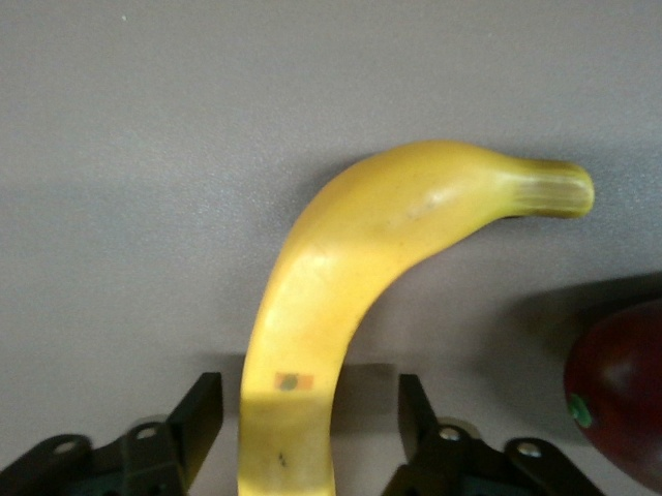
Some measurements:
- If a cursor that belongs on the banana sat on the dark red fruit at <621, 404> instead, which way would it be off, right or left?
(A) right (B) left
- (A) right
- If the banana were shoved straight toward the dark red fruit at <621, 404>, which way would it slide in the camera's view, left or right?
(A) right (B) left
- (A) right
